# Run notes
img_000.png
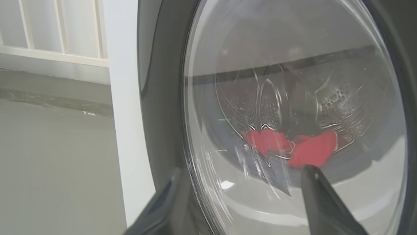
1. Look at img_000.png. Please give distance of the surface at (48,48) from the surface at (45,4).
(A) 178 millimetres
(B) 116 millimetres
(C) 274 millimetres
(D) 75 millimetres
A
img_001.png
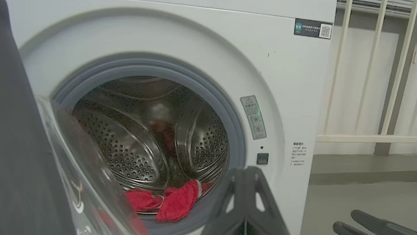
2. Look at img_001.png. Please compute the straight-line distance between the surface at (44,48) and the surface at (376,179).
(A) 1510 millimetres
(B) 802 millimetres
A
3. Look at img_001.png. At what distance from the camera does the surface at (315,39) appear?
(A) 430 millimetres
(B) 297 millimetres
A
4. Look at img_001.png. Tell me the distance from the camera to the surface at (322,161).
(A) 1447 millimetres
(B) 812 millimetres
A
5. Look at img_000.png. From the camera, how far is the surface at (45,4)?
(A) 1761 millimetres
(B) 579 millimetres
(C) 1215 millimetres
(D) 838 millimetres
C
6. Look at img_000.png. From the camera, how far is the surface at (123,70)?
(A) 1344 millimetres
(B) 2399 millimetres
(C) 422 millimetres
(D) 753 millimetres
C
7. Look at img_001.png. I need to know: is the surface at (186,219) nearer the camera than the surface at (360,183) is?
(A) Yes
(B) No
A
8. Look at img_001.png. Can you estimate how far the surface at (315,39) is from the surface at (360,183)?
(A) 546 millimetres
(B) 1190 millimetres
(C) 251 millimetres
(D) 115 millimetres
B
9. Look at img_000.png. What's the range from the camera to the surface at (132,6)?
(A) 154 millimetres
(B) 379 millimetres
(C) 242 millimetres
B
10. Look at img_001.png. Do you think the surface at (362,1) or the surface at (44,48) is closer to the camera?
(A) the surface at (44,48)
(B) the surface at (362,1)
A
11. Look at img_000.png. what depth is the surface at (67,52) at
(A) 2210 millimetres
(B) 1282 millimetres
B
